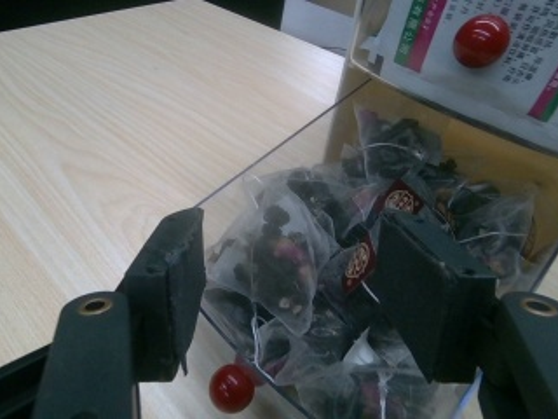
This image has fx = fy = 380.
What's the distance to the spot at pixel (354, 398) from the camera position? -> 127 millimetres.
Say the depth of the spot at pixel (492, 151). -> 190 millimetres.
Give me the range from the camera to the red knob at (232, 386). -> 139 millimetres.
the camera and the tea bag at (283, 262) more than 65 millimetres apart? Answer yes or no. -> Yes.
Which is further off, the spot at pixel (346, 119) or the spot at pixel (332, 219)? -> The spot at pixel (346, 119).
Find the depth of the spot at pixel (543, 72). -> 136 millimetres.
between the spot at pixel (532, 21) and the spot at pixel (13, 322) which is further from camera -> The spot at pixel (13, 322).
